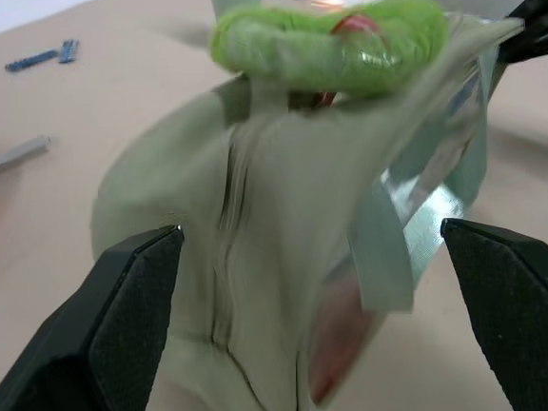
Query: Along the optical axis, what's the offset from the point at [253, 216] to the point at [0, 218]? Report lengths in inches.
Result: 6.9 in
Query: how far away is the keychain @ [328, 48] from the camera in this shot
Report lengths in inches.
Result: 4.2 in
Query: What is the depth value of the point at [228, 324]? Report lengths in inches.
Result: 4.9 in
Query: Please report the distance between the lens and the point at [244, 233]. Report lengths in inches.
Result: 4.4 in
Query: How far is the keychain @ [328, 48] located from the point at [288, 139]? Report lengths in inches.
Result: 1.1 in
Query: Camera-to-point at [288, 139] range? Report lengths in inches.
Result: 4.2 in
